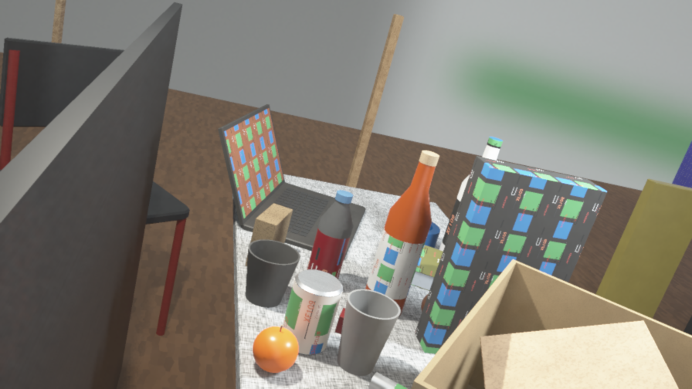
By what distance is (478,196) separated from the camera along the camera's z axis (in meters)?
0.919

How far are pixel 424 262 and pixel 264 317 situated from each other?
420mm

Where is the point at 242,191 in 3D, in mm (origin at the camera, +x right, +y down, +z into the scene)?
(-218, -7, 1282)

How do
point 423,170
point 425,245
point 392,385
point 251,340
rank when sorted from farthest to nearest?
point 425,245 → point 423,170 → point 251,340 → point 392,385

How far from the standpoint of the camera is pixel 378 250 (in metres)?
1.070

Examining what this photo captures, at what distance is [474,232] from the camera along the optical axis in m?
0.935

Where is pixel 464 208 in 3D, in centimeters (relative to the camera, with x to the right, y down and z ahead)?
(18.6, 2.2, 95.5)

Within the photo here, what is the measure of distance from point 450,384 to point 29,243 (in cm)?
53.1

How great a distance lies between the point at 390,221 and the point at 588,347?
0.413 meters

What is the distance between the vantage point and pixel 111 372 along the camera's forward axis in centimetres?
137.7

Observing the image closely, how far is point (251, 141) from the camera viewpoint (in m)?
1.368

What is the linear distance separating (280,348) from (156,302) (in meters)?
1.503

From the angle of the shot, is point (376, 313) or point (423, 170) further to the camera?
point (423, 170)

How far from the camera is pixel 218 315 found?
2224 millimetres

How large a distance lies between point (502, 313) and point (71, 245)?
61.9 cm

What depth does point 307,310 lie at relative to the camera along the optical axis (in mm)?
882

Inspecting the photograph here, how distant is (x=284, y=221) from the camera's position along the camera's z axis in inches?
44.81

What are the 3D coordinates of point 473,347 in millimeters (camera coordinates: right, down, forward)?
(168, 202, 802)

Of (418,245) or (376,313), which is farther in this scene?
(418,245)

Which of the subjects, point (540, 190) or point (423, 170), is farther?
point (423, 170)

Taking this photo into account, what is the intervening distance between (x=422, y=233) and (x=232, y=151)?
45.3 cm

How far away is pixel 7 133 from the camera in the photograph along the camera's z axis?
5.812 ft

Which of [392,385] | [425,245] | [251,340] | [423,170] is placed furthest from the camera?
[425,245]
